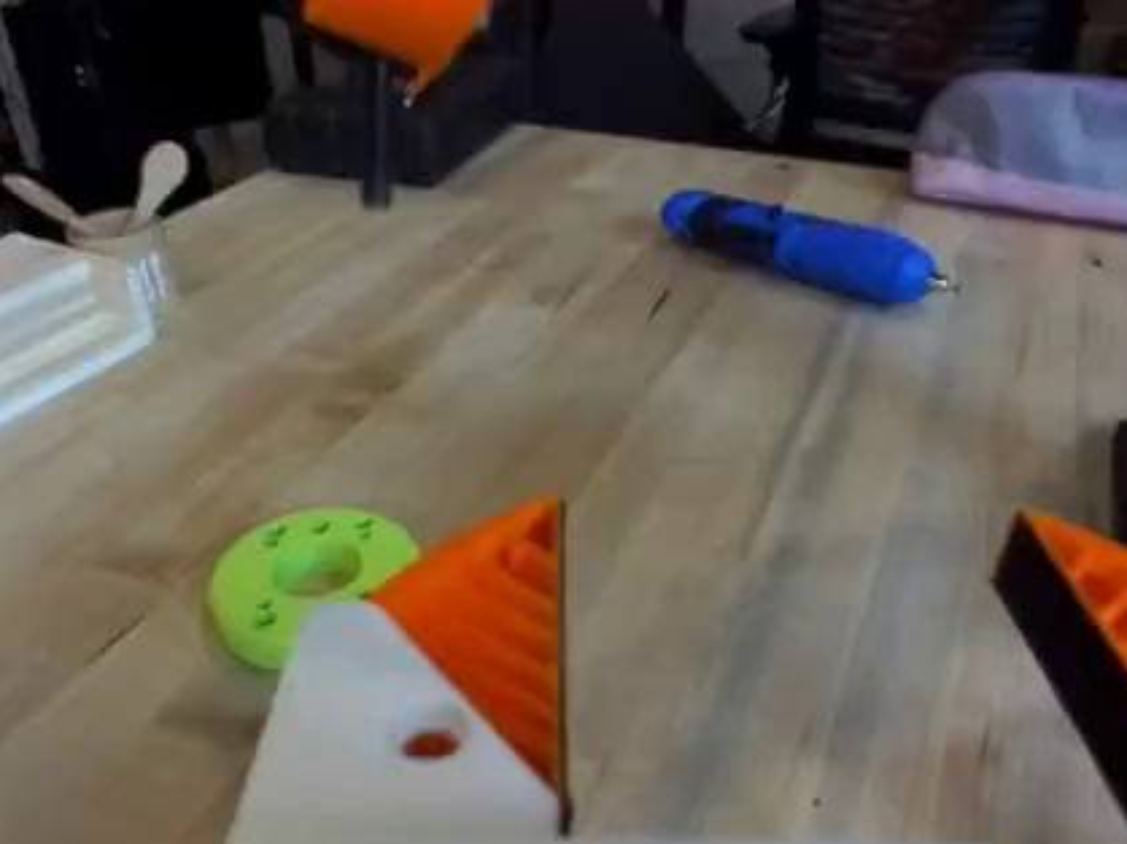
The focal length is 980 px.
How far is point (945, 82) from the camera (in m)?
1.72
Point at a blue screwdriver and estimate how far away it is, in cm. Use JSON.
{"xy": [861, 260], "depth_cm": 64.2}
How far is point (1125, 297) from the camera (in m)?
0.67
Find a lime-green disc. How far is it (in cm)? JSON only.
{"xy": [322, 554], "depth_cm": 43.0}
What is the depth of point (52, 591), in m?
0.43
